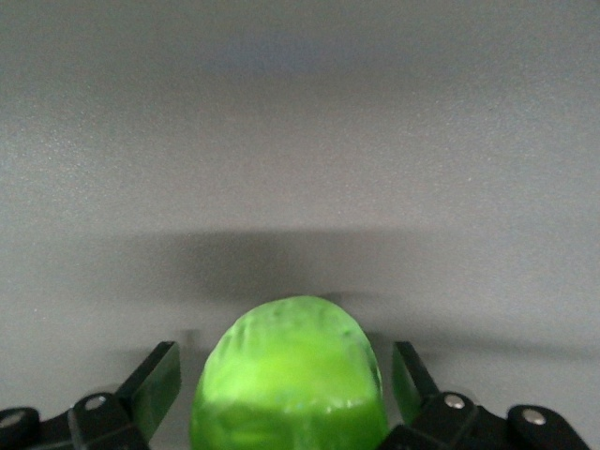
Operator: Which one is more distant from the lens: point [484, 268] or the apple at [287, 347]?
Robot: Point [484, 268].
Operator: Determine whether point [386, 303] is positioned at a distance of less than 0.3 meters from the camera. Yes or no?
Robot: Yes.
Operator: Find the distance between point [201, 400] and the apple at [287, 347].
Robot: Around 0.032 meters.
